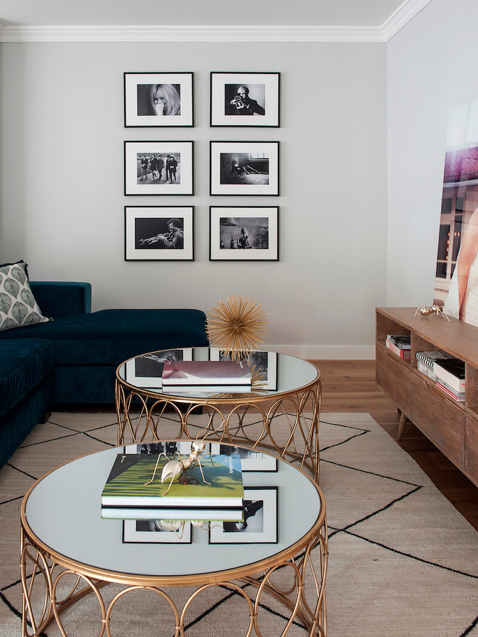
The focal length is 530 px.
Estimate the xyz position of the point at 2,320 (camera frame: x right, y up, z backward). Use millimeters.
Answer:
(-1385, -11, -3127)

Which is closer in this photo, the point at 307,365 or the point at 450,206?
the point at 307,365

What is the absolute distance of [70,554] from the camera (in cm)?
102

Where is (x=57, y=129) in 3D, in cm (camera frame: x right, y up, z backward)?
(-146, 153, -430)

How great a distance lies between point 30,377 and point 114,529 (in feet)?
5.06

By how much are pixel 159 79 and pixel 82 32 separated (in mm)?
680

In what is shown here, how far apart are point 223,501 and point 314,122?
3.79m

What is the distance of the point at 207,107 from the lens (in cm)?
429

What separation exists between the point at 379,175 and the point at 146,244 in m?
1.99

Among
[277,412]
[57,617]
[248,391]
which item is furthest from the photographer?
[277,412]

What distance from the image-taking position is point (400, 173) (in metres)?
4.09

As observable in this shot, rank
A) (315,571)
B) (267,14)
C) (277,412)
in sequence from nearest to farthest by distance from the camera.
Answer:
(315,571) < (277,412) < (267,14)

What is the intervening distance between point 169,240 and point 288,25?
192 cm

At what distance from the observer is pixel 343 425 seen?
2852mm

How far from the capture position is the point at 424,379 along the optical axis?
226 centimetres

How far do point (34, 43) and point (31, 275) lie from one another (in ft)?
6.02

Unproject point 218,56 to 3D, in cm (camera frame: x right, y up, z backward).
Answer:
(-16, 209, -425)

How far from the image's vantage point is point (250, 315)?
241 cm

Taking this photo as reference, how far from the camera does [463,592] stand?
1.49m

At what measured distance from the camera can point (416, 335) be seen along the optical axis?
240 centimetres

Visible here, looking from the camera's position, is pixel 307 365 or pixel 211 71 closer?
pixel 307 365

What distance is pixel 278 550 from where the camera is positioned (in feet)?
3.40
